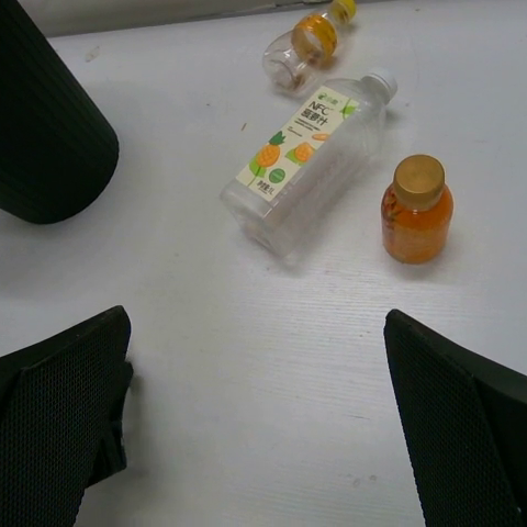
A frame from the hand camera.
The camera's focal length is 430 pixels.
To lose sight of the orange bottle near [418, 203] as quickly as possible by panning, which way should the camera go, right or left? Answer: Left.
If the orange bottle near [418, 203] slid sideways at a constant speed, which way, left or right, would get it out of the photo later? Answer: Left.
